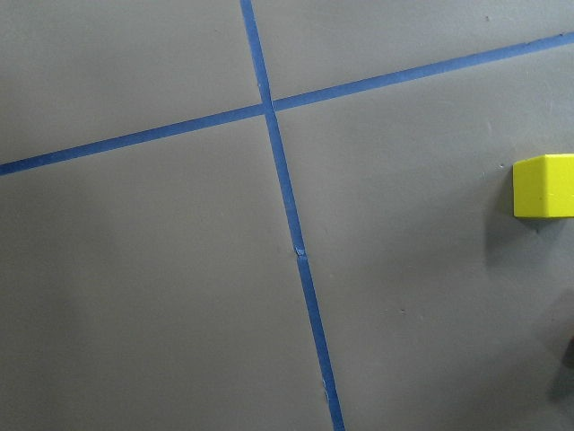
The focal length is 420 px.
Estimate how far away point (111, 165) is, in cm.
37.6
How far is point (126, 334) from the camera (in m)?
0.376
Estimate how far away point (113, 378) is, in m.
0.376
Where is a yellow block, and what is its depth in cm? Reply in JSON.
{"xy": [543, 185], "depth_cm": 31.8}
